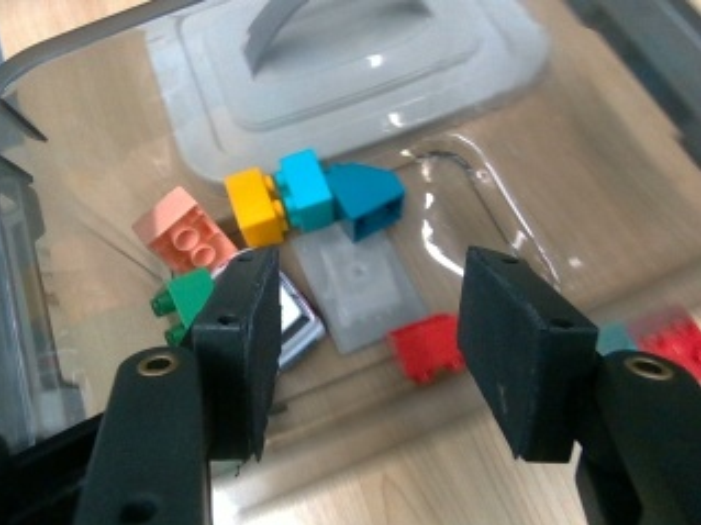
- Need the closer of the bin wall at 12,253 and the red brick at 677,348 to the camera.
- the bin wall
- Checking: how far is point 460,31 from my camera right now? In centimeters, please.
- roughly 31.2 centimeters
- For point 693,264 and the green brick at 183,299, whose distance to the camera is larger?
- the green brick at 183,299
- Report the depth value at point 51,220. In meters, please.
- roughly 0.170 meters
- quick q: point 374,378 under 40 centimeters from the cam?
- yes
